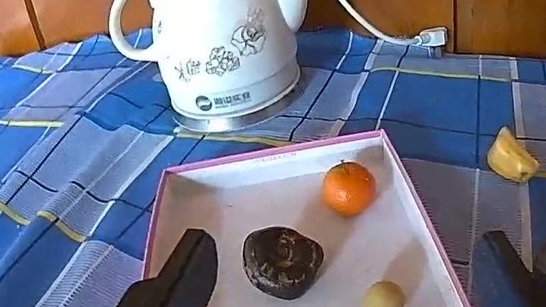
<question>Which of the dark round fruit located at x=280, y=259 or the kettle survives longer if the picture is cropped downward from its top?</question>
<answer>The dark round fruit</answer>
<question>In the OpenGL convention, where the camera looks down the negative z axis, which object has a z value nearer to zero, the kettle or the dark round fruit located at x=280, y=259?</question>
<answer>The dark round fruit</answer>
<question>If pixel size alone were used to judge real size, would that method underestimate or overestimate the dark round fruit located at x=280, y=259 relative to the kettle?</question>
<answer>Overestimate</answer>
